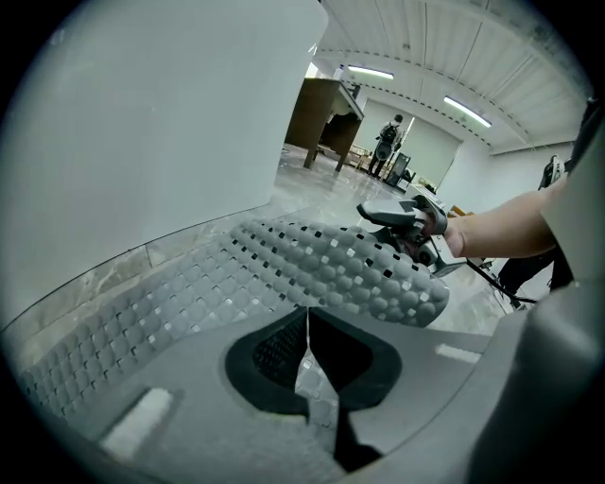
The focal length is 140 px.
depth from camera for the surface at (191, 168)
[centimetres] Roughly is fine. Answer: The surface at (191, 168) sits about 20 cm away.
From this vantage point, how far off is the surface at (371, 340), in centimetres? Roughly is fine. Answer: Its depth is about 6 cm.
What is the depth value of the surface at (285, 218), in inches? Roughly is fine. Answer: The surface at (285, 218) sits about 16 in away.
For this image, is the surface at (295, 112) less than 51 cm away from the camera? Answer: no
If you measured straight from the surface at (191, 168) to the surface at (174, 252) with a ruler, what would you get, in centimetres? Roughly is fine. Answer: Straight line: 15 cm.
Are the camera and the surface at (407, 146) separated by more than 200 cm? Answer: yes
